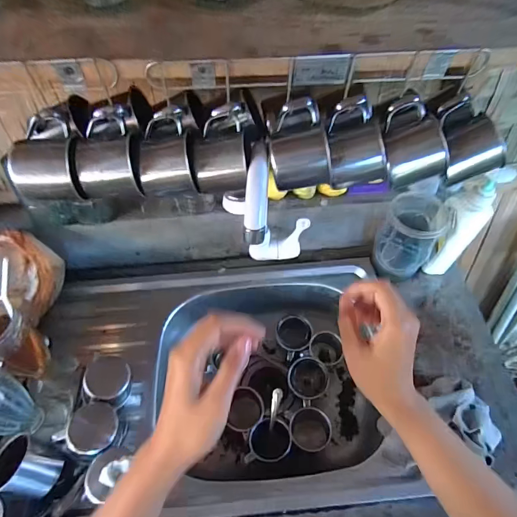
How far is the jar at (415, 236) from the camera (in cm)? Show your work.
Opposite edges: (430, 194), (391, 280)
Actual size ≈ 17.3 cm
Size in pixels = √((430 − 391)² + (280 − 194)²) = 94 px
Focal length ≈ 350 px
Distance from the camera = focal length × actual size ÷ size in pixels = 350 × 17.3 ÷ 94 = 64.4 cm
